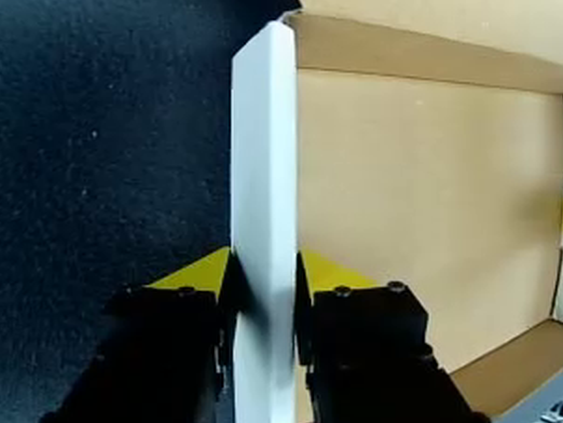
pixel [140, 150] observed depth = 10.2 cm.
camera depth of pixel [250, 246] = 9.7 cm.
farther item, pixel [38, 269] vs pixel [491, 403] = Pixel [491, 403].
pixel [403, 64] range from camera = 10.9 cm.
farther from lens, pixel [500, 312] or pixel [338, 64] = Pixel [500, 312].
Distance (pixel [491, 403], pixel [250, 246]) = 12.7 cm.
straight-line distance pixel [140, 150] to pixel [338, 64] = 6.2 cm.
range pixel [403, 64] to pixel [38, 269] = 12.4 cm.
